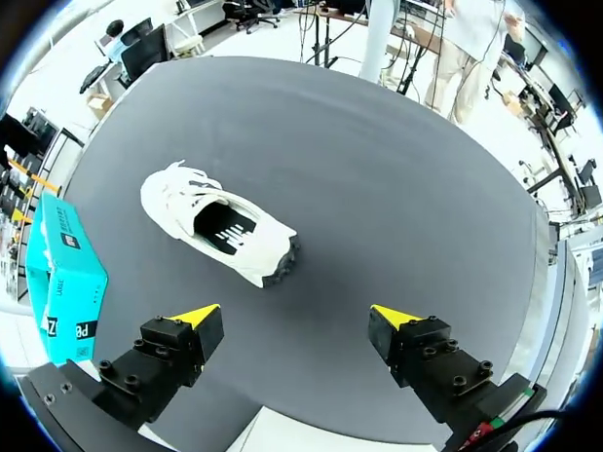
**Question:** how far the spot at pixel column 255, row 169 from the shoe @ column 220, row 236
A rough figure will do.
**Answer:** Best guess: 129 millimeters.

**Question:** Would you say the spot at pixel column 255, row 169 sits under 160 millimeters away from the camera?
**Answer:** no

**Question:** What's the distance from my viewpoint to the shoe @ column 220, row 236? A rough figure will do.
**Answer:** Looks like 260 millimeters.

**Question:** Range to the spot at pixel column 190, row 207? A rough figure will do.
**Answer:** The depth is 204 millimeters.

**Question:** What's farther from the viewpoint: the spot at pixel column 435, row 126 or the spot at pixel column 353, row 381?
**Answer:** The spot at pixel column 435, row 126 is further.

